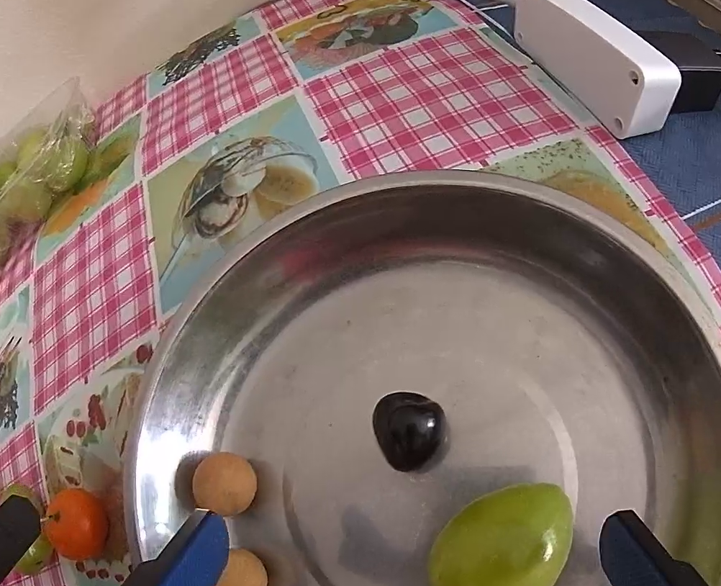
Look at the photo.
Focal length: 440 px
Guess how far the white box near <596, 59> is from the lens. I need it in inches. Roughly is fine. Say it as you would aloud.

seven inches

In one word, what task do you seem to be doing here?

Sorting

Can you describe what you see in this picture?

A shiny metal bowl holding a dark round fruit, a green fruit and small tan balls sits on a pink checked, food-patterned cloth, with an orange fruit and a bag of green fruit to the left, a white device at the top right and gripper fingers along the bottom edge.

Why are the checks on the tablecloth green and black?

They aren't; the checks are pink and white.

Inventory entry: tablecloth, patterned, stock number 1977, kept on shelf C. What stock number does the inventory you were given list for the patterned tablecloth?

The listed stock number is 1977.

Between the dark cherry near <409, 431> and the spot at pixel <631, 39>, how far is it? I need it in inches. Roughly is fine. Say it as you would aloud.

nine inches

